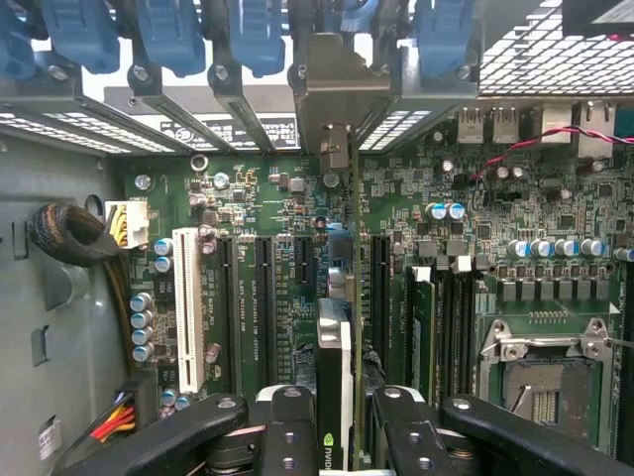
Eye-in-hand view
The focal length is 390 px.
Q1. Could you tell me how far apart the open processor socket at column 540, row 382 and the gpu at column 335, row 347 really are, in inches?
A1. 6.3 inches

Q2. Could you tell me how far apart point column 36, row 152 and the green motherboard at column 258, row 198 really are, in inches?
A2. 3.9 inches

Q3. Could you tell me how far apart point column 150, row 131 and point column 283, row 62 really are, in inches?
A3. 3.2 inches

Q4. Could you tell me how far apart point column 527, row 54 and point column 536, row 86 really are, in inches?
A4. 1.6 inches

